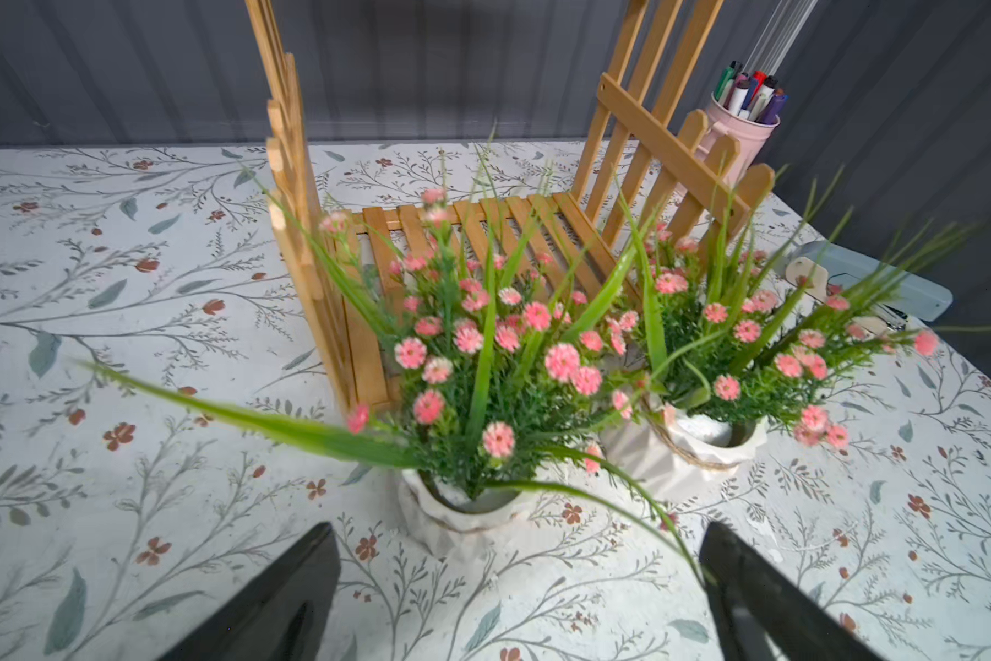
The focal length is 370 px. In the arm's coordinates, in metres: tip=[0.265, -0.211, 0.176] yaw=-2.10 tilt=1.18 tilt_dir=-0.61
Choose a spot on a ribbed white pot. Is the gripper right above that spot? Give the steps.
Ribbed white pot: pixel (457, 533)
Spot straight below the gripper: (462, 611)
Offset right in the picture ≈ -0.009 m
Offset up in the picture ≈ 0.024 m
Picture right, in the arm's axes = (cos(yaw), sin(yaw)) = (cos(-2.10), sin(-2.10)) = (-0.505, -0.863)
Picture up, in the arm's axes = (-sin(yaw), cos(yaw)) = (0.863, -0.505)
Move = offset right × picture right + offset up × picture up = -0.009 × (-0.505, -0.863) + 0.024 × (0.863, -0.505) = (0.025, -0.004) m
Target = tip + move = (0.265, -0.211) + (0.025, -0.004) = (0.290, -0.215) m
Distance to move = √(0.025² + (-0.004)²) = 0.025 m
Lined up (within 0.02 m)? 0.025 ≥ 0.02, so no
